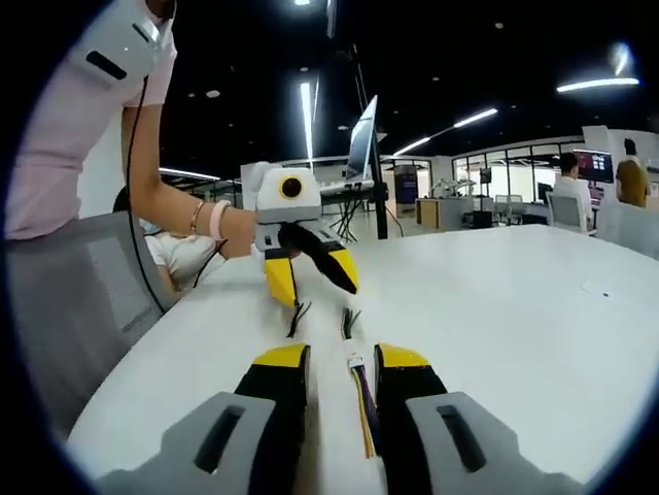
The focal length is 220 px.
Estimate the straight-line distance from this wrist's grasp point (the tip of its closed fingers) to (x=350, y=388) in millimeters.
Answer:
35

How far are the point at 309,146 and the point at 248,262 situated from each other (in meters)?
5.233

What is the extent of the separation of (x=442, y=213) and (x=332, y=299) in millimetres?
4905

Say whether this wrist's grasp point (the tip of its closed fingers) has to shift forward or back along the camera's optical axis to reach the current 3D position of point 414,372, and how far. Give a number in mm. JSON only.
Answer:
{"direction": "back", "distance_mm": 53}

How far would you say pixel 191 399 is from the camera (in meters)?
0.102

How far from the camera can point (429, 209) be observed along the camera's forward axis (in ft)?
15.288

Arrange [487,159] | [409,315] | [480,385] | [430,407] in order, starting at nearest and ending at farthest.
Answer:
[430,407] < [480,385] < [409,315] < [487,159]

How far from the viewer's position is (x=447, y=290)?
0.817 ft

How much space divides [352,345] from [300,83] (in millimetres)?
3282

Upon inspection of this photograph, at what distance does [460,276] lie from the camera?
282mm

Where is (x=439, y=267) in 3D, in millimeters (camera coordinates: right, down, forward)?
(167, 26, 329)

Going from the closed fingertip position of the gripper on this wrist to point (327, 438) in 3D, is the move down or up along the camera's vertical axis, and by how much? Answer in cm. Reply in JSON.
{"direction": "down", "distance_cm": 4.6}

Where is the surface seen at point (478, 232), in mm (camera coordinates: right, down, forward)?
(446, -61, 583)

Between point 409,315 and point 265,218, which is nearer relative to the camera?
point 409,315

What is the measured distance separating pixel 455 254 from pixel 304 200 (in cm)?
31.9

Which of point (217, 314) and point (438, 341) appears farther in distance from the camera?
point (217, 314)

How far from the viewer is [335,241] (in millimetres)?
220

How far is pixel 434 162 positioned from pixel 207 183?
20.226 feet

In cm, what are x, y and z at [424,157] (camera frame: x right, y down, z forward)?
(243.2, -262.2, 529.9)

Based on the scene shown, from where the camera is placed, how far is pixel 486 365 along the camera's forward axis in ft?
0.383

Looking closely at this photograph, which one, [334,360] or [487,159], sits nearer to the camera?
[334,360]

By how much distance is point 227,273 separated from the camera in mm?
397

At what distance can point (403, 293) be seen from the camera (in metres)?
0.258

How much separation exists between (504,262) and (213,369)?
1.459 ft

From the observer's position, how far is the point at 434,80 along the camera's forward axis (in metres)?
2.258

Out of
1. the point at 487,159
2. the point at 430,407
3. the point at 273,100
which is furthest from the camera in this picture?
the point at 487,159

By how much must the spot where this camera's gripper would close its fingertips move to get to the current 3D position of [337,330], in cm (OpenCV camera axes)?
(-1.1, 1.8, 6.8)
